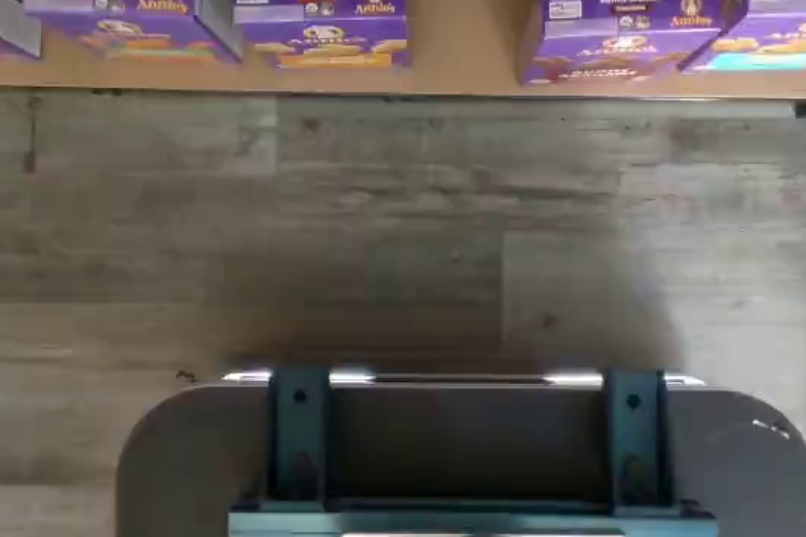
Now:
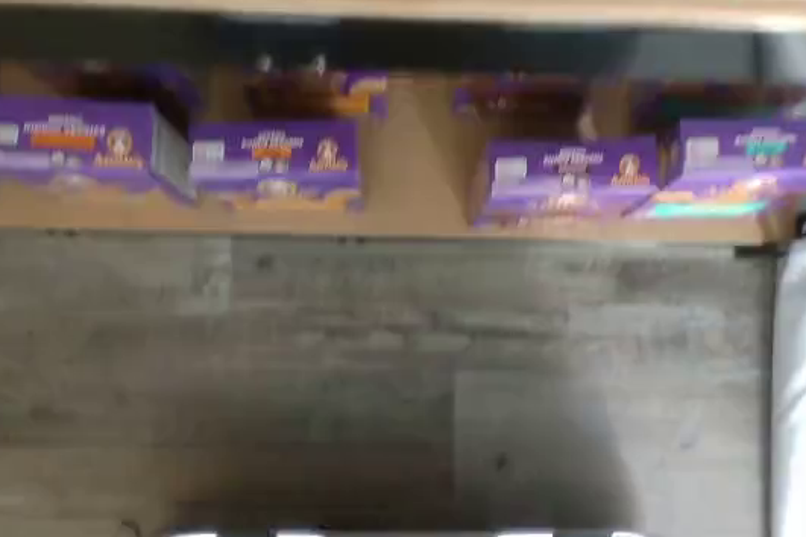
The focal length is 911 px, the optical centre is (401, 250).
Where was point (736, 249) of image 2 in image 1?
[798, 106]
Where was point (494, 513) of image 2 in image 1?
[540, 371]
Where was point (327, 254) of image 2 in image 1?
[373, 114]
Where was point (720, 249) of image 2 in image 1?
[781, 106]
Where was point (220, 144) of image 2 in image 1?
out of view
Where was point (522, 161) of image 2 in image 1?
[577, 3]
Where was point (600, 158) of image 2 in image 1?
out of view
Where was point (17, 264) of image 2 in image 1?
[66, 124]
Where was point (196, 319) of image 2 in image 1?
[244, 180]
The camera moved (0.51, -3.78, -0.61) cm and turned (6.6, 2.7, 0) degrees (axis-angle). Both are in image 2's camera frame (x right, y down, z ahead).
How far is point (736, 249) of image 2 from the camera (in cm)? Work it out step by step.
Match in image 1: (798, 106)
Lens distortion: small
With the camera's turn undone = (798, 106) rotated by (-6.6, -2.7, 0) degrees = (744, 214)
Parallax in y = 214 - 249 = -35 px
Pixels from centre = 214 - 250 = -36 px
Depth = (focal length * move down - pixels from centre * move ahead) / parallax = (911 * (-3.78) - (-36) * (-0.61)) / (-35) = (-3443.58 - 21.96) / (-35) = -3465.54 / (-35) = 99.0 cm
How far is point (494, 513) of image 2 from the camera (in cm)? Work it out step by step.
Match in image 1: (540, 371)
Lens distortion: small
With the camera's turn undone = (540, 371) rotated by (-6.6, -2.7, 0) degrees = (499, 479)
Parallax in y = 479 - 513 = -34 px
Pixels from centre = 479 - 250 = 229 px
Depth = (focal length * move down - pixels from centre * move ahead) / parallax = (911 * (-3.78) - 229 * (-0.61)) / (-34) = (-3443.58 - (-139.69)) / (-34) = -3303.89 / (-34) = 97.2 cm
